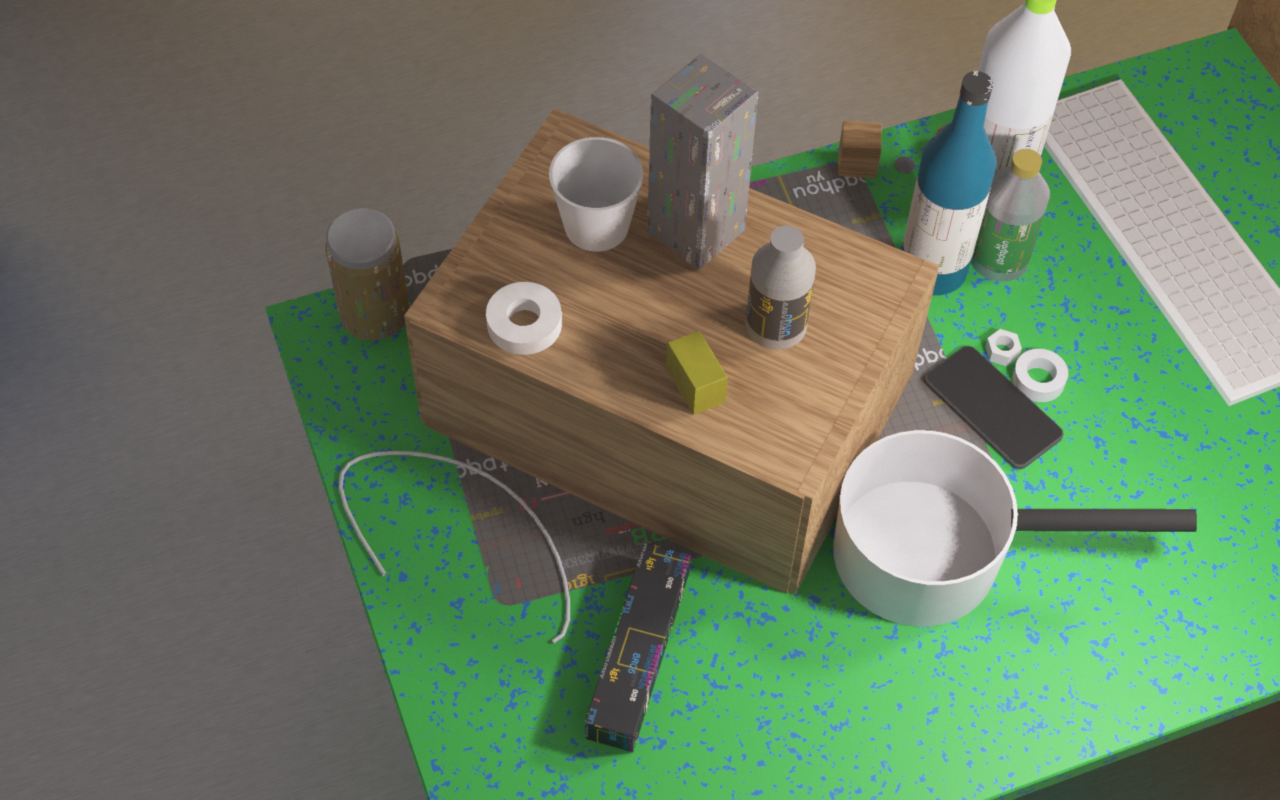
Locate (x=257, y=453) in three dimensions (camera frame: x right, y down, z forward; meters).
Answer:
(-0.558, 0.078, 2.751)

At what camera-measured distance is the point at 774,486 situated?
5.627 feet

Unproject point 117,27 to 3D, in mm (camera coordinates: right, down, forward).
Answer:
(-886, -632, 3199)

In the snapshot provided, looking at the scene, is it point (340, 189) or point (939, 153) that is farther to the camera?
point (340, 189)

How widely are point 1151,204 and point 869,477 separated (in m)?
0.51

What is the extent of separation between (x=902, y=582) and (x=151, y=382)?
1.44 meters

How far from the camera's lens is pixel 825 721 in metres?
1.80

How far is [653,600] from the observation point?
1.82 meters

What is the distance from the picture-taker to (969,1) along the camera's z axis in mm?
3259

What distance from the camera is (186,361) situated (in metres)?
2.84

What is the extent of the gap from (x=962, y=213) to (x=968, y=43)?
52.97 inches

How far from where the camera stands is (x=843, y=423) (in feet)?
5.74

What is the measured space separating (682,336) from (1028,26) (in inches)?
19.05

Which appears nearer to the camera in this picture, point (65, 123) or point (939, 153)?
point (939, 153)

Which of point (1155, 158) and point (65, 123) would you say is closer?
point (1155, 158)

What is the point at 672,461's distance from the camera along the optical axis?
1.77 m

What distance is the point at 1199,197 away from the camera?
6.970 ft
